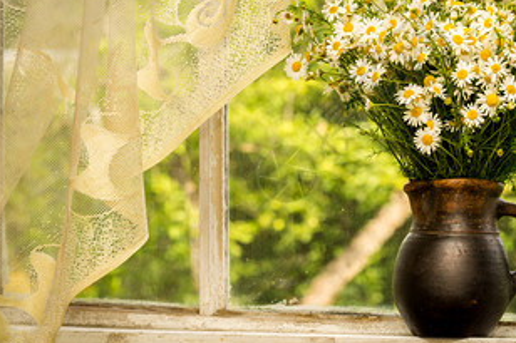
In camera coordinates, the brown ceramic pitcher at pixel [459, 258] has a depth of 1.490 m.
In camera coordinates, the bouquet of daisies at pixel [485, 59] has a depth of 1.455 m.
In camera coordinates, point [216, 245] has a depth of 1.685 m.
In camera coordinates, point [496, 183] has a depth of 1.517 m.
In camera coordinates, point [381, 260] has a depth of 1.683 m.
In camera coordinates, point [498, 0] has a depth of 1.513 m.
